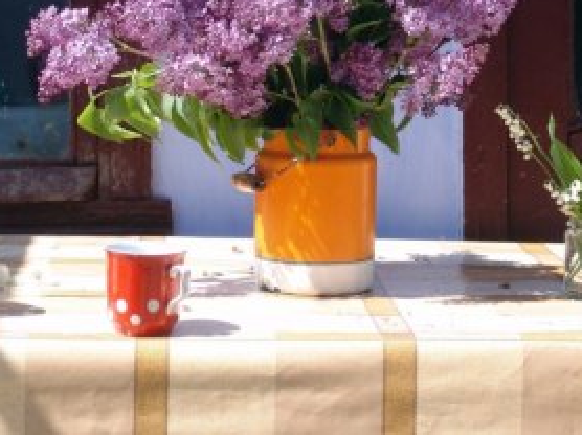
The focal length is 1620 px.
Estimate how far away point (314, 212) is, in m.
2.084
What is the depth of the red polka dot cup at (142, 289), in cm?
182.8
